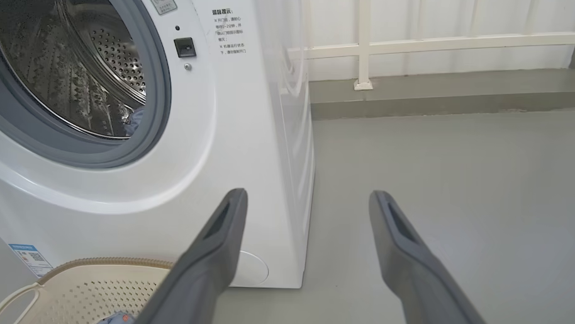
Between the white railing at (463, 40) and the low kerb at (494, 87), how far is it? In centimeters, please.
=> About 20.3 cm, straight-line.
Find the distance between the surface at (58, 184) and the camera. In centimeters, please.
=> It's about 51.5 cm away.
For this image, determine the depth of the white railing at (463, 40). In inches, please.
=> It's 39.7 in away.
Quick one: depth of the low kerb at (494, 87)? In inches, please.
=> It's about 40.8 in away.
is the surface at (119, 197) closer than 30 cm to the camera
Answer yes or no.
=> No.
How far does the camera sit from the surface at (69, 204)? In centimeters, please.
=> Estimated at 51.8 cm.
